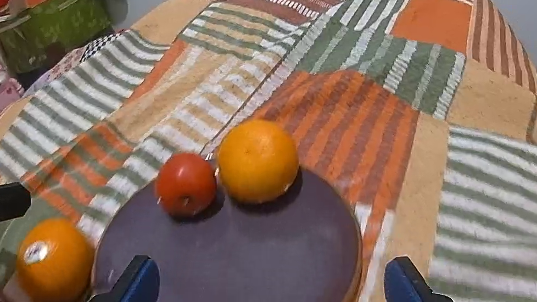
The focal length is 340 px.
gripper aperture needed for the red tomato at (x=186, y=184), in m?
0.05 metres

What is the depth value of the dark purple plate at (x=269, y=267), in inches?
9 inches

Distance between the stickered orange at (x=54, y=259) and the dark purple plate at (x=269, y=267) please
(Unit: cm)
15 centimetres

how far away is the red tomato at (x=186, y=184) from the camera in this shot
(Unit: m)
0.25 metres

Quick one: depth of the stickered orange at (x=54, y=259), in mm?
193 millimetres

